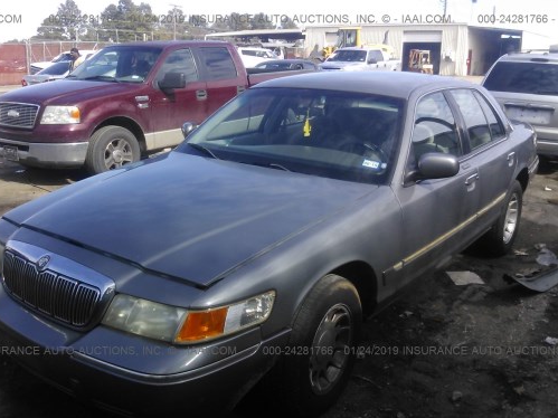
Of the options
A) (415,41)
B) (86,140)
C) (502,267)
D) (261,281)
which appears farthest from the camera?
(415,41)

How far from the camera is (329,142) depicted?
12.7ft

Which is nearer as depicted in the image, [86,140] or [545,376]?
[545,376]

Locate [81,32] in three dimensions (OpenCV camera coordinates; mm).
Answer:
(-13330, -11859, 39856)

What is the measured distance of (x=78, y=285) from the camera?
8.50ft

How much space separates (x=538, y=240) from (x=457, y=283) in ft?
5.70

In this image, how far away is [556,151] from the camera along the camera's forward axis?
8.87 metres

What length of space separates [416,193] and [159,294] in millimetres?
1884

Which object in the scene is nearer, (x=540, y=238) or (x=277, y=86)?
(x=277, y=86)

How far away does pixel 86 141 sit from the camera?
7591 millimetres

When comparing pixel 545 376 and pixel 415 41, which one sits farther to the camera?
pixel 415 41

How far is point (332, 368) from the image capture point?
3.13 meters

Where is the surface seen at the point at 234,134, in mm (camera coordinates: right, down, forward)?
(-321, -531, 4265)

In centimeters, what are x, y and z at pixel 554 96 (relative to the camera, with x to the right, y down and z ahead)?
(397, -162, 882)

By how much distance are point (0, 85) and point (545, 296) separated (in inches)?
1183

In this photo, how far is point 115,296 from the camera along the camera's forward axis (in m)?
2.52

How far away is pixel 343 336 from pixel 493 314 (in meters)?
1.80

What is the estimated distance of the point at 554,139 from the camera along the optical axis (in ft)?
29.1

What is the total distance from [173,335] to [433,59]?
165ft

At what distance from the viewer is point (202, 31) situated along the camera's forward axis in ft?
220

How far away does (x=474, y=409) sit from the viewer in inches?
129

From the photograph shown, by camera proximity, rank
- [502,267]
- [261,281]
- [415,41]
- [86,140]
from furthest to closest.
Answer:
1. [415,41]
2. [86,140]
3. [502,267]
4. [261,281]

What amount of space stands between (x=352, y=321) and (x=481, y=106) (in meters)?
2.77
